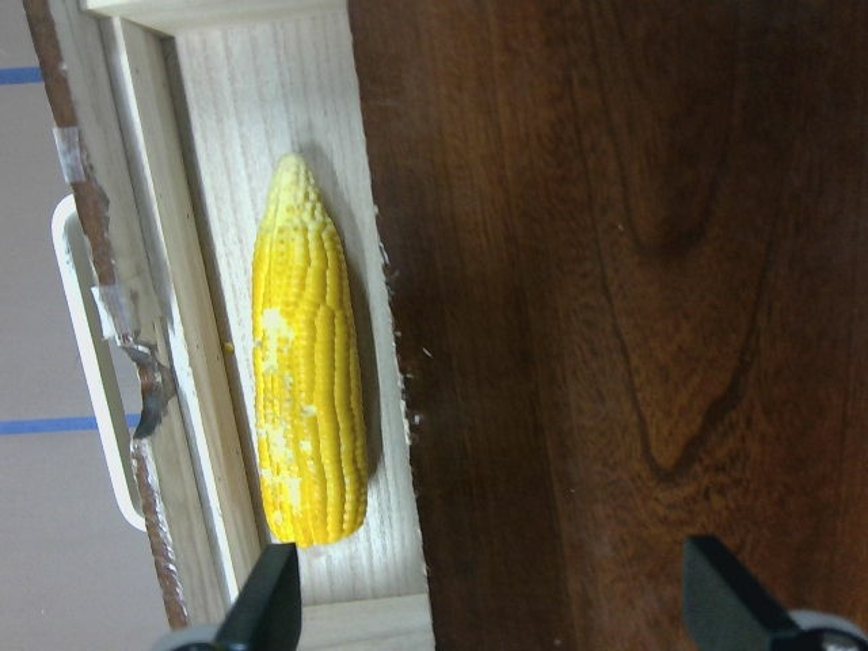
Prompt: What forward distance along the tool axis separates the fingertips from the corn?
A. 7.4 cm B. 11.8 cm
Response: B

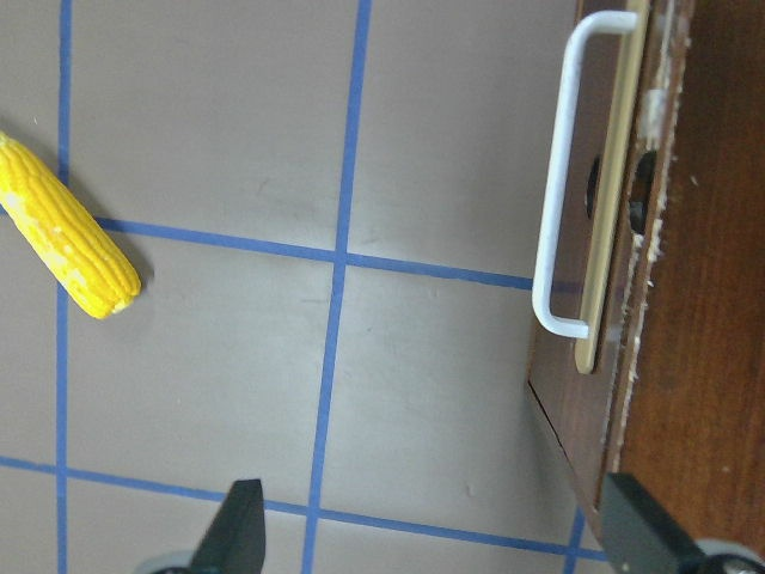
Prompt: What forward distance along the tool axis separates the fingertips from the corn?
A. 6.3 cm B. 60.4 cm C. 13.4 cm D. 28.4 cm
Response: D

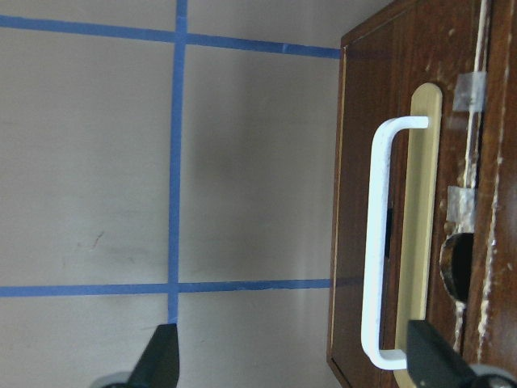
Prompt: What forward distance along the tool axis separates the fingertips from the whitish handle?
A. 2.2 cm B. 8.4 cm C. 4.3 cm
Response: B

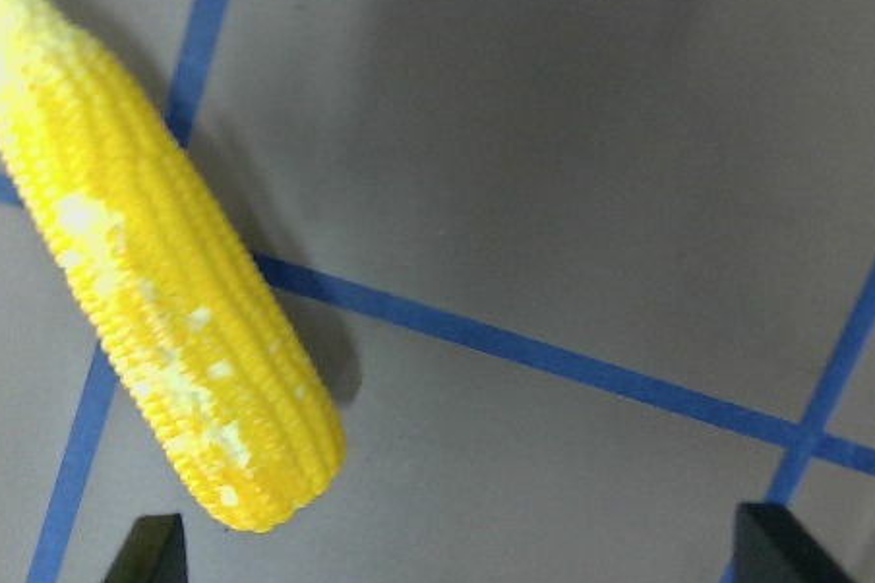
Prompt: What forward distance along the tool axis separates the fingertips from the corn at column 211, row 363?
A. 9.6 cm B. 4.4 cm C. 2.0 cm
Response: A

